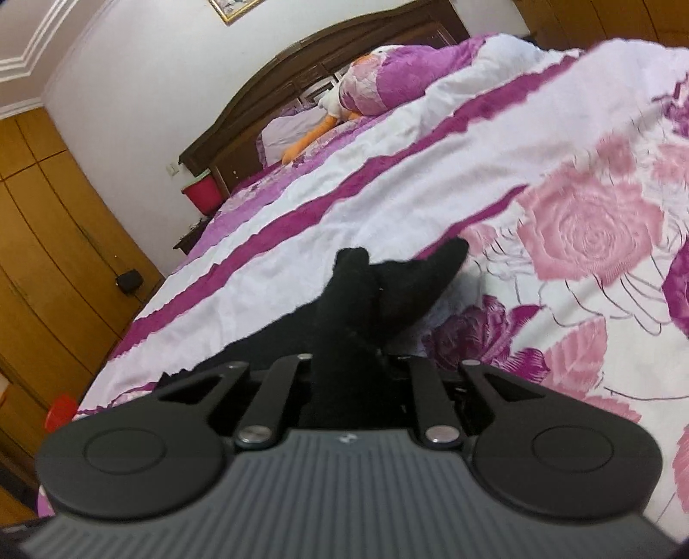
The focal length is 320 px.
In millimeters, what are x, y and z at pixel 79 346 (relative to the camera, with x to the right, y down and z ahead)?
(-1776, 528, 1496)

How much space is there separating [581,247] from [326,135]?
1234 mm

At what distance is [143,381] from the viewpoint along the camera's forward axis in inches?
16.43

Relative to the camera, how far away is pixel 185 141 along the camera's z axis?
6.479 feet

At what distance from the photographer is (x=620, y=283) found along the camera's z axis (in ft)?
0.42

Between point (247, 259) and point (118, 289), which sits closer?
point (247, 259)

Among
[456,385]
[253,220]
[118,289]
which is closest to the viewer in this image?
[456,385]

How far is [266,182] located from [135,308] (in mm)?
1597

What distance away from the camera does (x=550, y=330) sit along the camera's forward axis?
14.3cm

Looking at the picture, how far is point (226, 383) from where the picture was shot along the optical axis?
3.00 inches

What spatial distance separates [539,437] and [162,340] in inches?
22.75

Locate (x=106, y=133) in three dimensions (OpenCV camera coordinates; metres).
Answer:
(-1.976, -1.079, 1.886)

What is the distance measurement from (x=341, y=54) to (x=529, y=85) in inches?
65.79

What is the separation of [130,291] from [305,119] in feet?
6.07

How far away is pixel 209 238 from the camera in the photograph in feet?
4.01

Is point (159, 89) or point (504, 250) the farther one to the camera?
point (159, 89)

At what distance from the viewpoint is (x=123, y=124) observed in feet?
6.12

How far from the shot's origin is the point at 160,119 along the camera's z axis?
6.167 ft

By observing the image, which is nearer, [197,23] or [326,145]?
[326,145]

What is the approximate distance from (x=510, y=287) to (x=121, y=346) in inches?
40.14

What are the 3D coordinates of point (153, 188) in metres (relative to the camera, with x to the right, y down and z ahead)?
(-1.544, -0.615, 2.145)

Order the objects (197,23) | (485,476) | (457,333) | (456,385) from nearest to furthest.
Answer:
(485,476), (456,385), (457,333), (197,23)

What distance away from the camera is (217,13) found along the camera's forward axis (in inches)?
59.52
